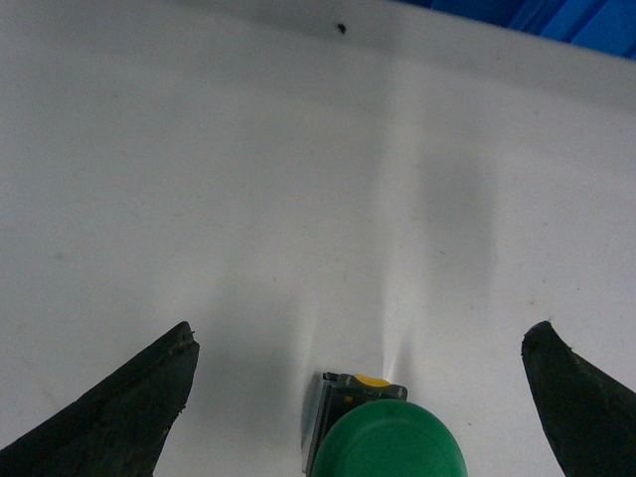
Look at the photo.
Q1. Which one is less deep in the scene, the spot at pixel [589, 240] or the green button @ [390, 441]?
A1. The green button @ [390, 441]

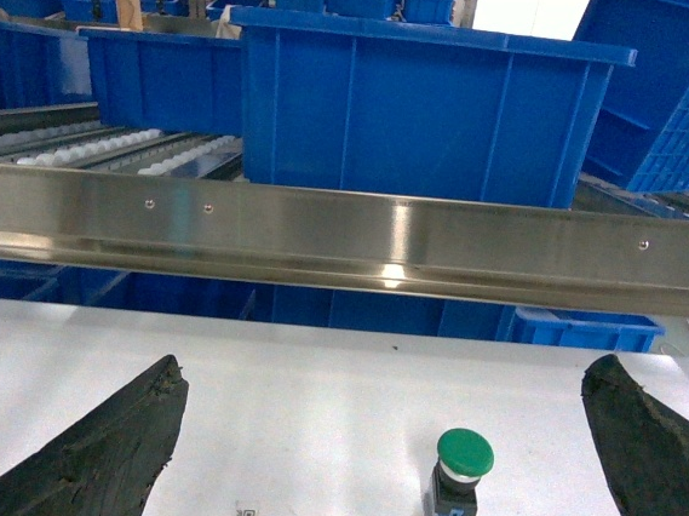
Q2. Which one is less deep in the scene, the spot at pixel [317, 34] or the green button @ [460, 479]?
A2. The green button @ [460, 479]

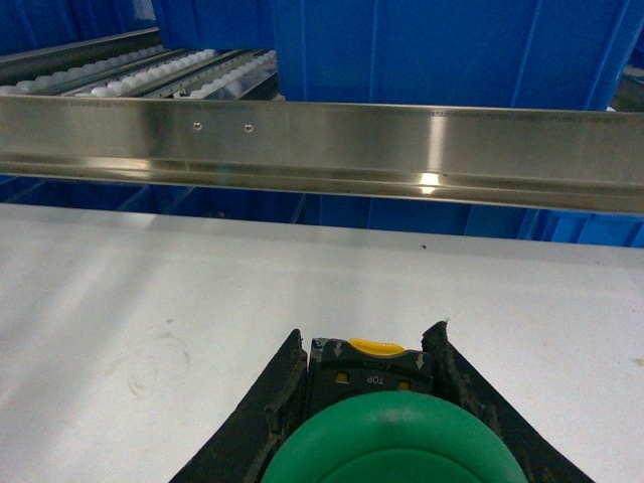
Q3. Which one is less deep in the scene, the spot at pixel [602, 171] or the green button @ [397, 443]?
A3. The green button @ [397, 443]

